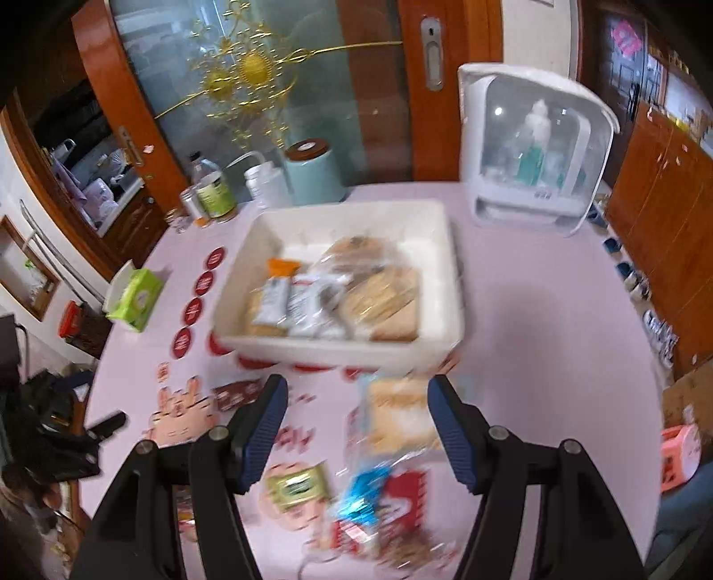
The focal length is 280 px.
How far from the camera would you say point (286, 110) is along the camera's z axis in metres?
0.458

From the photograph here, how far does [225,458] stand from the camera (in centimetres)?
6.6

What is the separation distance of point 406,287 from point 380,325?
0.219ft

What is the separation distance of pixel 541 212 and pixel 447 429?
46.3 centimetres

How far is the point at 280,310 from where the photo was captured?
366 mm

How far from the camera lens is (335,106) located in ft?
1.509

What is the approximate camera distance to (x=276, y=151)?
546 mm

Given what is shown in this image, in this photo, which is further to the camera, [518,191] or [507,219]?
[507,219]

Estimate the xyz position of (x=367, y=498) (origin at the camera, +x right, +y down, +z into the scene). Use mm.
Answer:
(11, 207, 243)

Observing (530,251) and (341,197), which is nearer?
(530,251)

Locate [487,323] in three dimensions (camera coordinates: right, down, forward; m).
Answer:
(0.186, 0.023, 0.358)

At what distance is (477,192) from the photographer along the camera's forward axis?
39.4cm

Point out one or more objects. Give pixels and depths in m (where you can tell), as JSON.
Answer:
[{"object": "dark brown bar wrapper", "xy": [236, 395], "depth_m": 0.340}, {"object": "white bin", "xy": [339, 348], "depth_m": 0.288}, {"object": "clear door", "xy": [535, 156]}, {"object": "small green packet", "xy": [297, 489], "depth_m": 0.263}, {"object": "blue-and-red packet", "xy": [362, 499], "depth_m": 0.242}, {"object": "clear-wrapped biscuit packet", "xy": [401, 415]}]

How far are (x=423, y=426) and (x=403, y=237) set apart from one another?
0.308m

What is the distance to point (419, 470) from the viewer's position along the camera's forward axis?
0.271m

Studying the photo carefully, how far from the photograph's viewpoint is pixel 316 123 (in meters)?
0.492

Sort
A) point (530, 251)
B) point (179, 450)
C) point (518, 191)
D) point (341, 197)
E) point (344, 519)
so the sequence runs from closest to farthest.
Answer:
1. point (179, 450)
2. point (344, 519)
3. point (518, 191)
4. point (530, 251)
5. point (341, 197)

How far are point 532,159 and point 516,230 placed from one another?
0.147 m
